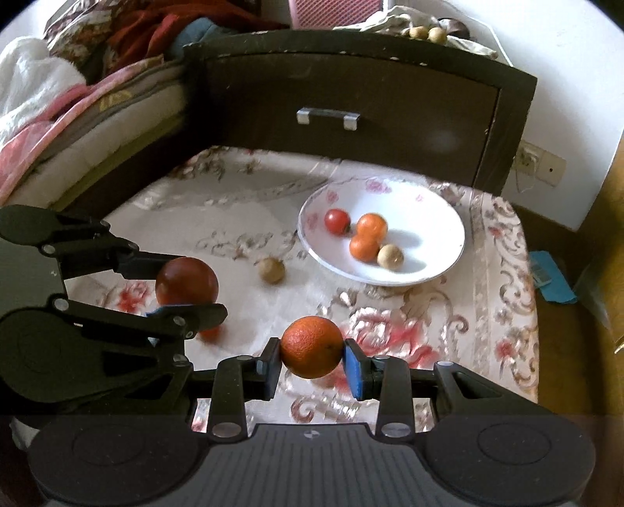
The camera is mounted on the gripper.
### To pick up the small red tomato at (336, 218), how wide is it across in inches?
1.2 inches

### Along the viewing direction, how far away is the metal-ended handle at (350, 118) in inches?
14.2 inches

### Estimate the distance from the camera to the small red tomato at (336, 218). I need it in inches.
12.4 inches

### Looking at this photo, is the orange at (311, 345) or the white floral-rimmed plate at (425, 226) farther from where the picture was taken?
the white floral-rimmed plate

